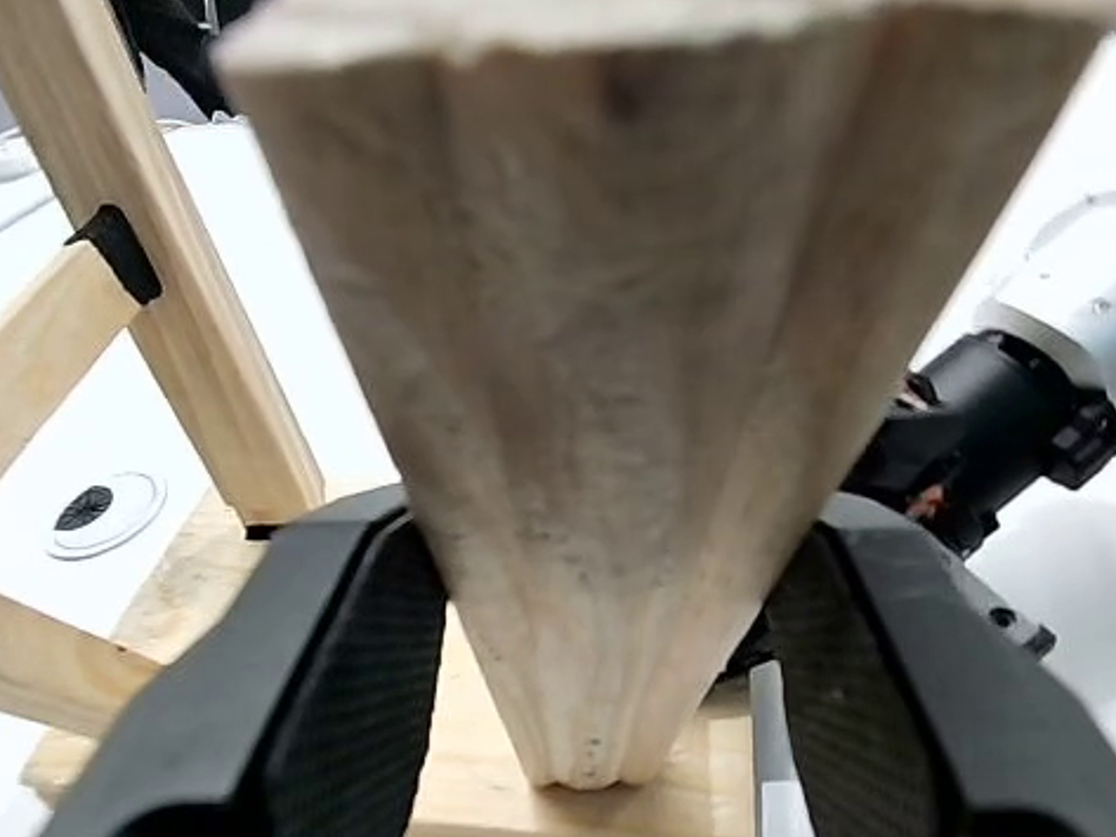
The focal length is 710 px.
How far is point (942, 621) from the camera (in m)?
0.061
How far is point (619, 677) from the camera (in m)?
0.109
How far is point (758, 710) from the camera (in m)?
0.217
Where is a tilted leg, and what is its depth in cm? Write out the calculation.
Pixel: (654, 255)
Edge pixels: (376, 417), (1058, 117)
Size in the image = sqrt((1058 - 376)**2 + (417 - 117)**2) = 745 px
Physical size ~ 5.1 cm
Distance = focal length * physical size / size in the image = 710 * 5.1 / 745 = 4.9 cm
